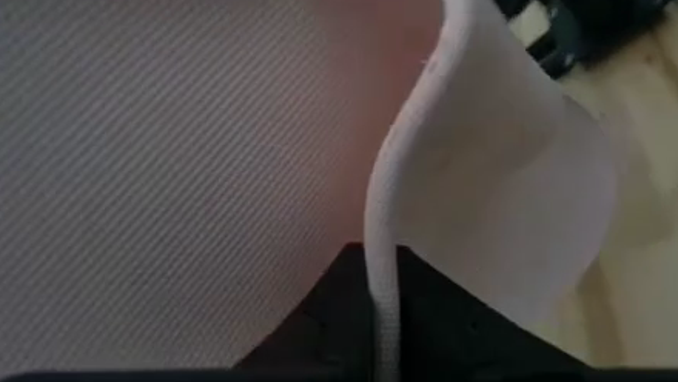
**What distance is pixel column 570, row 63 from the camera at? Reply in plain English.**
From where the picture was taken, pixel column 570, row 63 is about 626 millimeters away.

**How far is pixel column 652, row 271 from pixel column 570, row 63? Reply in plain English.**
Going straight from pixel column 652, row 271 to pixel column 570, row 63 covers 303 millimeters.

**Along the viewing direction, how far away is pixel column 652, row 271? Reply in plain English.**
The distance from the camera to pixel column 652, row 271 is 428 millimeters.

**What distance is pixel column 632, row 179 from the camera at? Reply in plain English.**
The photo places pixel column 632, row 179 at a depth of 488 millimeters.

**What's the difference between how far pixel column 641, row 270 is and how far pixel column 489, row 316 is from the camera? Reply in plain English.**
Seen from the camera, pixel column 641, row 270 lies further off than pixel column 489, row 316 by about 364 millimeters.

